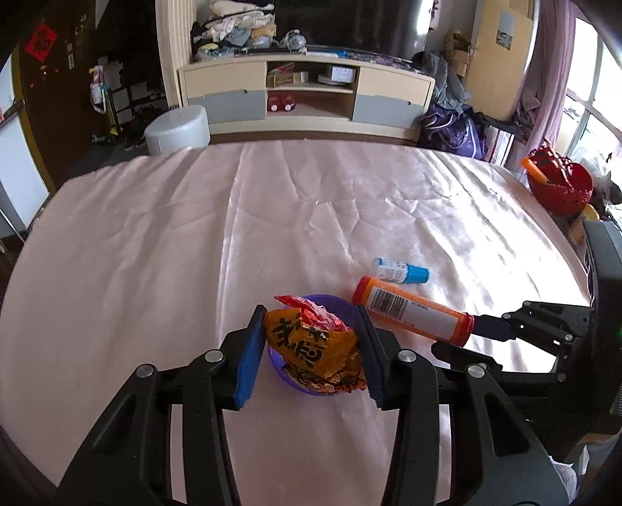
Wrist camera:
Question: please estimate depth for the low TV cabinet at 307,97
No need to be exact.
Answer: roughly 136 centimetres

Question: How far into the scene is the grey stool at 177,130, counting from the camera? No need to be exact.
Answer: roughly 79 centimetres

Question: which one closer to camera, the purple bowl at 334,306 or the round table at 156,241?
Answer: the purple bowl

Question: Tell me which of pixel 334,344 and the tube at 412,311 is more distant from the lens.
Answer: the tube at 412,311

